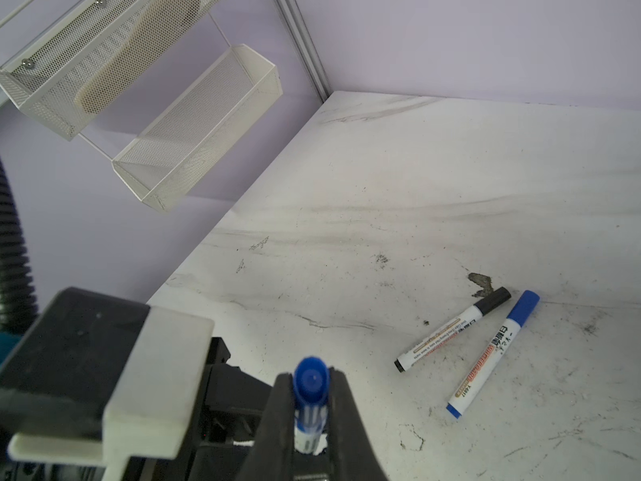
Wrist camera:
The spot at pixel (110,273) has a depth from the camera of 57.5cm.
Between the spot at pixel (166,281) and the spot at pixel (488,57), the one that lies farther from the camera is the spot at pixel (166,281).
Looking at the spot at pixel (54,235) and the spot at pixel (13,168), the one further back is the spot at pixel (54,235).
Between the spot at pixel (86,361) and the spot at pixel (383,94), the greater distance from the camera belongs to the spot at pixel (383,94).
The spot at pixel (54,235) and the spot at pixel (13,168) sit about 12.5cm from each other.
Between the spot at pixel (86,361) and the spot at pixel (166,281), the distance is 62.5cm.
